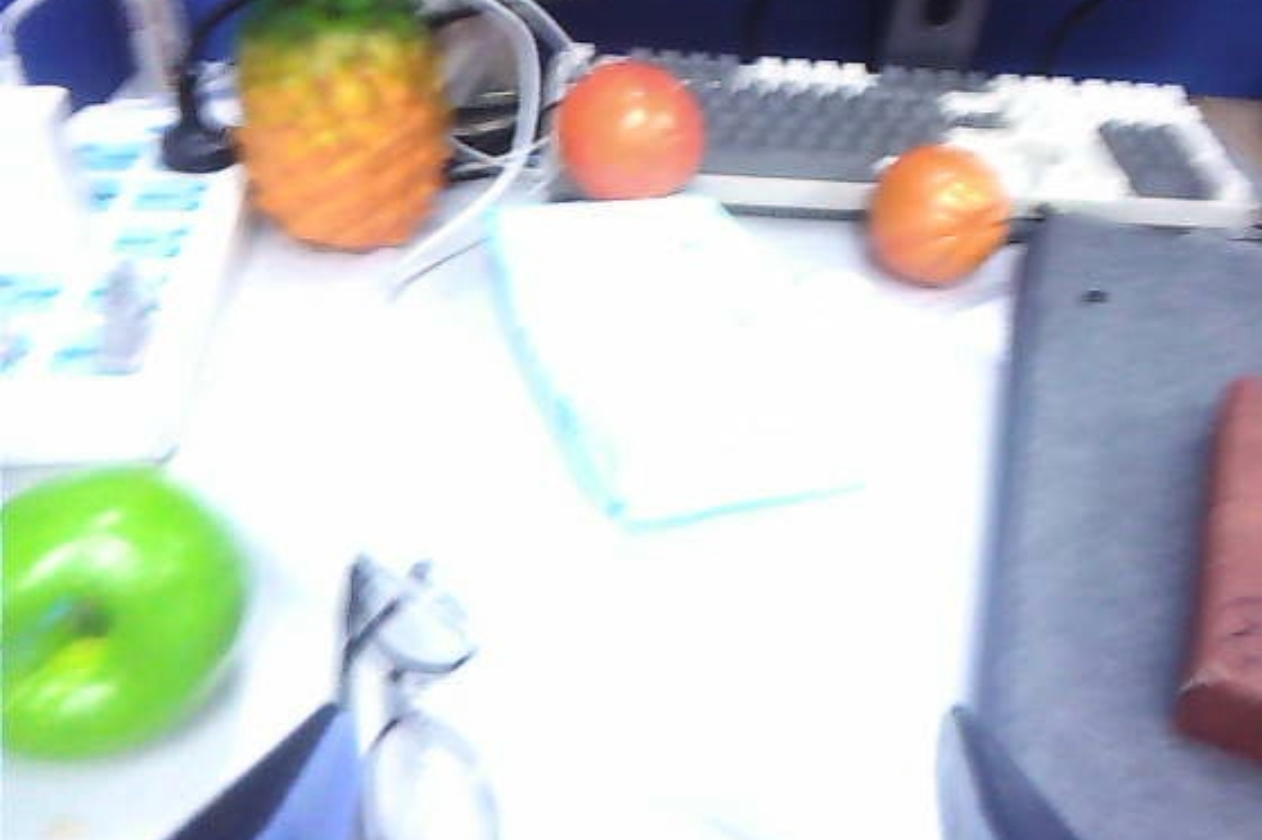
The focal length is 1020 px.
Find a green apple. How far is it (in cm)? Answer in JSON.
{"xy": [102, 602], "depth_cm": 28.3}
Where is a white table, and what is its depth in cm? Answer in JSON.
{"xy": [744, 669], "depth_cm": 35.8}
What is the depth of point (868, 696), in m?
0.354
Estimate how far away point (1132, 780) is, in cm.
31.6
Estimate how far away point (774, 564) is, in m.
0.398
